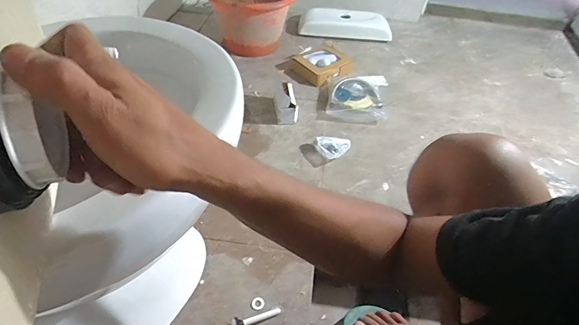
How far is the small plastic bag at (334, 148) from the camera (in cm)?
84.0
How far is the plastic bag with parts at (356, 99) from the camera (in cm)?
100.2
